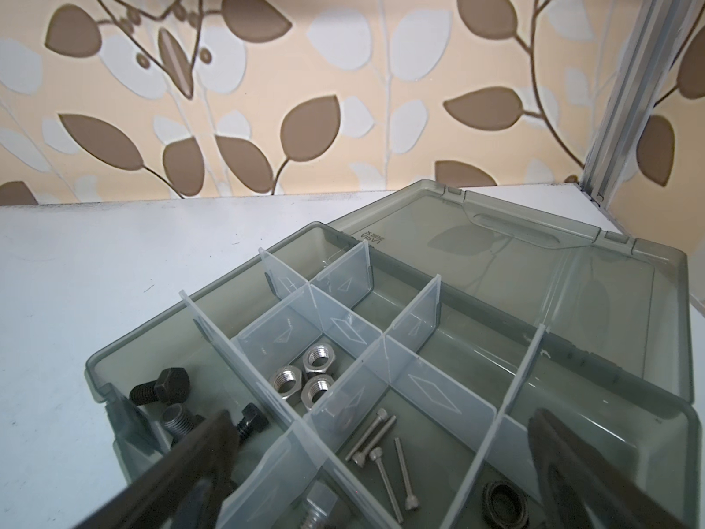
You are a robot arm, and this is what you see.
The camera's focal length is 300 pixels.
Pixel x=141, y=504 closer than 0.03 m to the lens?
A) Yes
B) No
B) No
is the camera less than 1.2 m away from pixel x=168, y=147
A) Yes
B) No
A) Yes
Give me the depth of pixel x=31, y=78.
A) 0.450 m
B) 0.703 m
A) 0.450 m
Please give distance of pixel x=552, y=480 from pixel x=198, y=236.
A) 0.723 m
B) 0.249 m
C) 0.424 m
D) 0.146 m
C) 0.424 m
